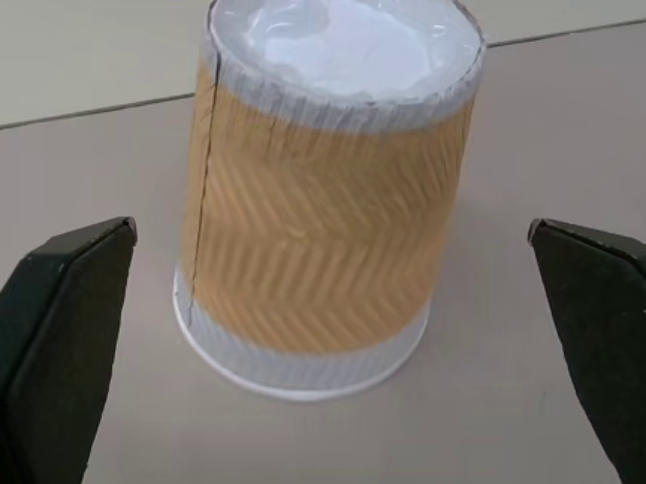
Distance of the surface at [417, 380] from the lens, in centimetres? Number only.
16.2

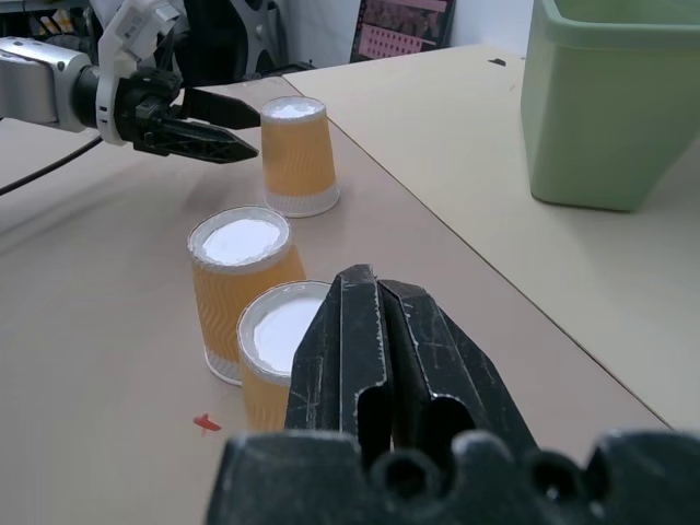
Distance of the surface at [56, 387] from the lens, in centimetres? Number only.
25.2

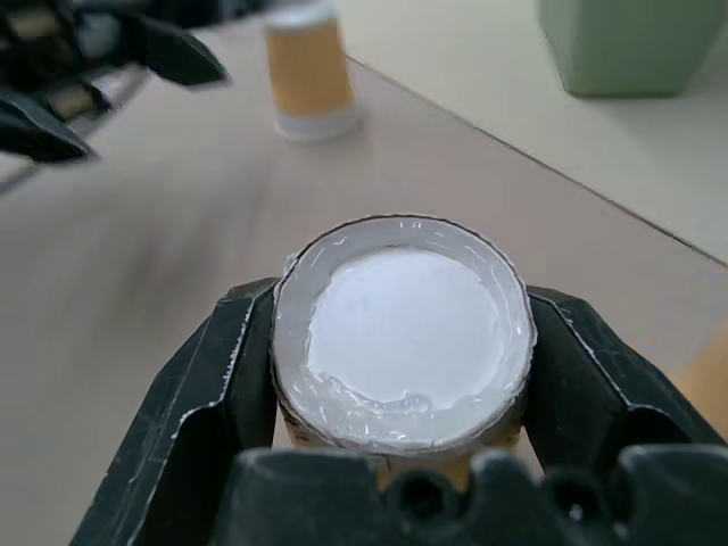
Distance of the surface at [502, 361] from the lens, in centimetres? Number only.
7.6

